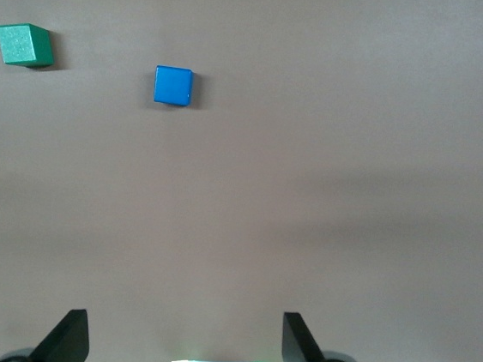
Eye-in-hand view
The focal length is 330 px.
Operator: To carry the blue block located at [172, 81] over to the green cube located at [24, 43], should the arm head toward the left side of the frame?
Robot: yes
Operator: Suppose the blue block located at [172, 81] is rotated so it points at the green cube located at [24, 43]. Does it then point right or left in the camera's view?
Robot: left
